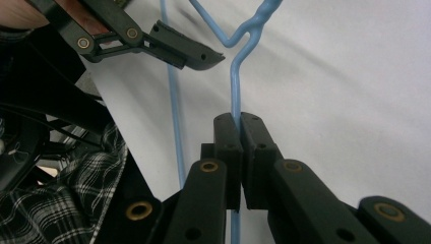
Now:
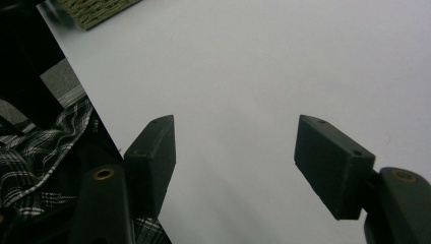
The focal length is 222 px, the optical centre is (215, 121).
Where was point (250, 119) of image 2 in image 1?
[367, 176]
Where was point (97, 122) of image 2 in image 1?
hidden
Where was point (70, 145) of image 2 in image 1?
[113, 191]
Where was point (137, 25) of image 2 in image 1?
[158, 10]
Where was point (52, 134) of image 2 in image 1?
[98, 162]
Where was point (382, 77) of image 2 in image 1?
out of view
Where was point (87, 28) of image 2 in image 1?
hidden
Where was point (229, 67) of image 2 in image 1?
[311, 67]
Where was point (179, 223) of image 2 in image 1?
out of view
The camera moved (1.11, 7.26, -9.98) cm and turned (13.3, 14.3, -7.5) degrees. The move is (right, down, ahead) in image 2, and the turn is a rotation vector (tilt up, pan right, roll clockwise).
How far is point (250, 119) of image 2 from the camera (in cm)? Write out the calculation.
Match in image 1: (367, 176)
Lens distortion: small
With the camera's turn undone = (367, 176) rotated by (-13.3, -14.3, 7.5) degrees = (295, 240)
Disparity in y = 240 - 119 = 121 px
Pixels from centre = 240 - 121 = 119 px
Depth = (focal length · move down - pixels from centre · move ahead) / disparity = (222 · 7.26 - 119 · (-9.98)) / 121 = (1611.72 - (-1187.62)) / 121 = 2799.34 / 121 = 23.1 cm
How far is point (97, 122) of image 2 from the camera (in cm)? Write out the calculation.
Match in image 1: hidden, so can't triangulate
Depth ≈ 34.3 cm
